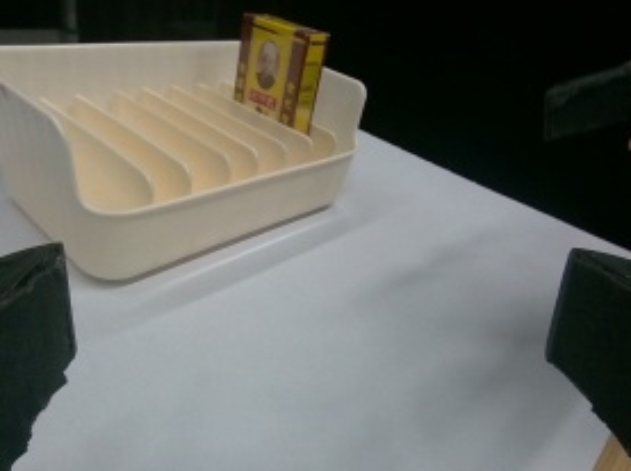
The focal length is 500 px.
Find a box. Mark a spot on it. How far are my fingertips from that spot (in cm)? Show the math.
Where the fingertips would meet: at (306, 281), depth ~ 11.4 cm
Box: at (279, 71), depth ~ 33.9 cm
Forward = object depth - fingertip depth = 33.9 - 11.4 = 22.5 cm
Right of the fingertips ~ 0.0 cm
Down from the fingertips ~ -12.9 cm
Total distance = sqrt(forward**2 + right**2 + down**2) = sqrt(22.5**2 + 0.0**2 + (-12.9)**2) = 25.9 cm
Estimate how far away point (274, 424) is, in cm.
21.5
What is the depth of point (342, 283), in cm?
31.2
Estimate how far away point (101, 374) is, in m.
0.22
